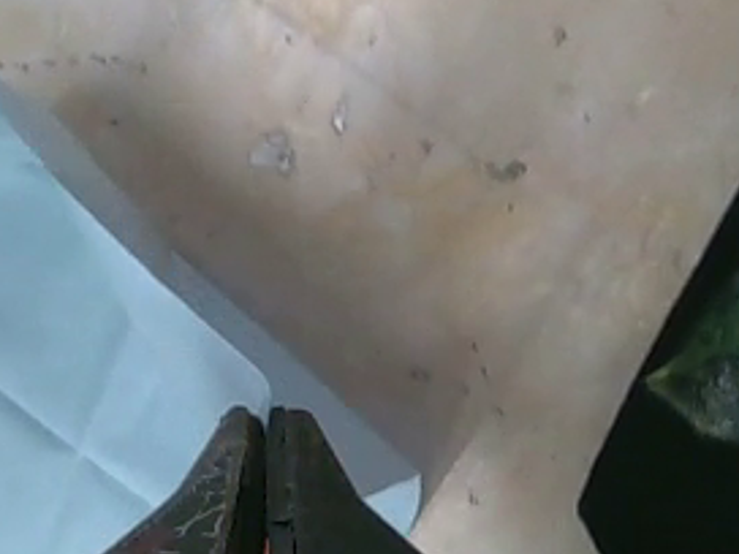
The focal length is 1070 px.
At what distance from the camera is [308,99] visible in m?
0.189

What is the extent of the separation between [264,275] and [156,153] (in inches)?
1.30

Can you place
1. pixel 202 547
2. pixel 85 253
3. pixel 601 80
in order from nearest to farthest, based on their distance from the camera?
pixel 202 547 < pixel 601 80 < pixel 85 253

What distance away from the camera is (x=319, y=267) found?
19.0 centimetres

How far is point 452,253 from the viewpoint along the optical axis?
18.1 cm

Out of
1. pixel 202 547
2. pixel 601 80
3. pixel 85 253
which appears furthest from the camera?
pixel 85 253

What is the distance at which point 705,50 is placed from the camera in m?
0.164

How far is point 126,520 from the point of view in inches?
7.81

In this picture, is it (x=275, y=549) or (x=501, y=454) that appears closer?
(x=275, y=549)

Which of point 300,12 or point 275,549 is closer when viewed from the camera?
point 275,549

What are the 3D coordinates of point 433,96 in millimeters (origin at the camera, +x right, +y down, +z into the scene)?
(11, -30, 181)

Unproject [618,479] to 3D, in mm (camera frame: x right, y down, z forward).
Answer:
(37, 30, 160)

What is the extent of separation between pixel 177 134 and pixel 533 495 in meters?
0.092

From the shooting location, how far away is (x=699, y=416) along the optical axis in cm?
15.2

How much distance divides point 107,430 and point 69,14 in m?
0.082

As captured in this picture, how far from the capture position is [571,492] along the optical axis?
175 millimetres

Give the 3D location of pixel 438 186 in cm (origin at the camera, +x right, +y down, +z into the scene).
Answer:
(1.1, -1.5, 18.1)

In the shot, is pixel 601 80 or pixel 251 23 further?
pixel 251 23

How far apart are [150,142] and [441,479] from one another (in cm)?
8.3

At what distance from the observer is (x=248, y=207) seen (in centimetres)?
19.5

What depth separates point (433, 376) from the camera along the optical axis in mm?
183

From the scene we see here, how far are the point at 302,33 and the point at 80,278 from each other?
6.0 centimetres
